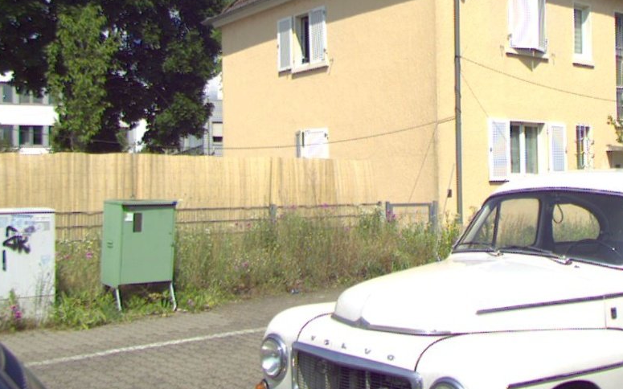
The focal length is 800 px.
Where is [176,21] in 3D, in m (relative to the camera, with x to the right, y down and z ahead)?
(-5.44, -6.78, 32.36)

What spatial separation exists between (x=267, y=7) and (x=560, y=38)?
7.67m

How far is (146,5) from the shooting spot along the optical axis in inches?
1042

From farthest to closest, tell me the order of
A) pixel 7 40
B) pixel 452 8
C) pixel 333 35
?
pixel 7 40 → pixel 333 35 → pixel 452 8

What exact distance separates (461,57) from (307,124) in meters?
4.86

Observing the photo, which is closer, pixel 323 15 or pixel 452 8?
pixel 452 8

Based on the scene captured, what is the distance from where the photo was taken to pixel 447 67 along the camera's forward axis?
1650 centimetres

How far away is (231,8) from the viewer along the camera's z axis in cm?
2224

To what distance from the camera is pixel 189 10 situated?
29.2 meters

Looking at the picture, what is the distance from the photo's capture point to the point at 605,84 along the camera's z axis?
19.8 meters

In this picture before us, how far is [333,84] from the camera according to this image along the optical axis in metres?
19.2

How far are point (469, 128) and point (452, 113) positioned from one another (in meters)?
0.64

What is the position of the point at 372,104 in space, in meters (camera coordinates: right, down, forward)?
(1.41, -1.96, 18.03)

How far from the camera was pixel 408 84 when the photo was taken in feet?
56.0

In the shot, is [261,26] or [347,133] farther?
[261,26]

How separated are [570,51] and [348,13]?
17.8ft

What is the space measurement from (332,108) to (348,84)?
810 mm

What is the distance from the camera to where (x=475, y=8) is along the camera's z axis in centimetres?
1703

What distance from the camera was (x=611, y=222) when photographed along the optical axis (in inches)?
231

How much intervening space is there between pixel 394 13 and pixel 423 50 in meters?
1.26

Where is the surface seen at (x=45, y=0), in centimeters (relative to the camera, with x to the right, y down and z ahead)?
(-902, -635, 2717)

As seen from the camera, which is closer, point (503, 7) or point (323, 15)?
point (503, 7)

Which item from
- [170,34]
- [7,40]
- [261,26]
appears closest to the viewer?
[261,26]
